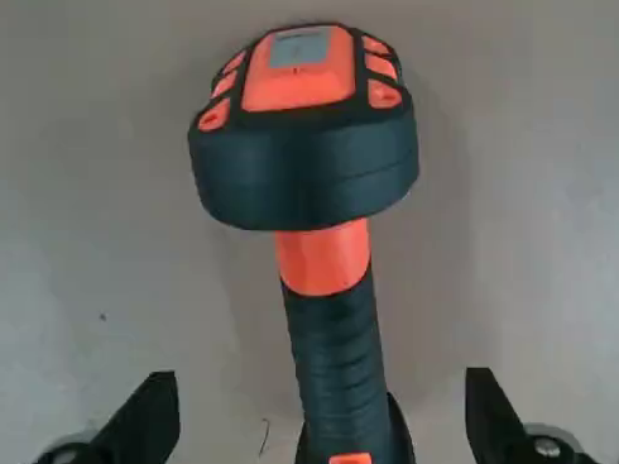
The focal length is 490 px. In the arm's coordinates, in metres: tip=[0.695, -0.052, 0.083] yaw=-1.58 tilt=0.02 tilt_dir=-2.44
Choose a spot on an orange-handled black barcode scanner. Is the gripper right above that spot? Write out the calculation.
Orange-handled black barcode scanner: pixel (305, 146)
Going straight down, the gripper lands at: (326, 369)
Error right in the picture ~ -0.004 m
Error up in the picture ~ 0.073 m
Picture right, in the arm's axes = (cos(yaw), sin(yaw)) = (cos(-1.58), sin(-1.58)) = (-0.009, -1.000)
Picture up, in the arm's axes = (-sin(yaw), cos(yaw)) = (1.000, -0.009)
Move = error right * picture right + error up * picture up = -0.004 * (-0.009, -1.000) + 0.073 * (1.000, -0.009) = (0.073, 0.003) m
Target = tip + move = (0.695, -0.052) + (0.073, 0.003) = (0.768, -0.049) m
Distance to move = sqrt(0.073**2 + 0.003**2) = 0.073 m
Lined up (within 0.02 m)? 0.073 >= 0.02, so no
